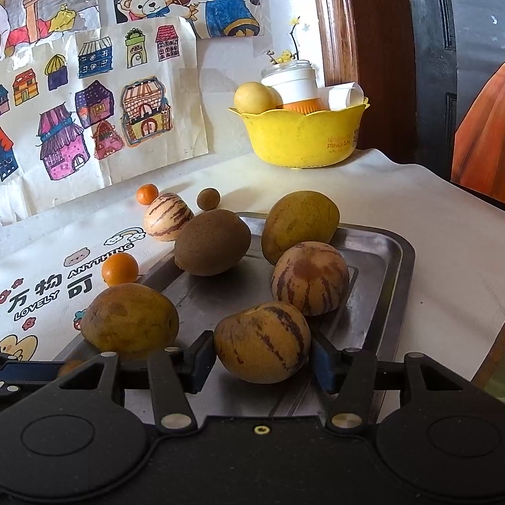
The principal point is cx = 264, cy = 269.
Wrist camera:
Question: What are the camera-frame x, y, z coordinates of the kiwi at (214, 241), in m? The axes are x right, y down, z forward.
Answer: (-0.036, -0.021, 0.221)

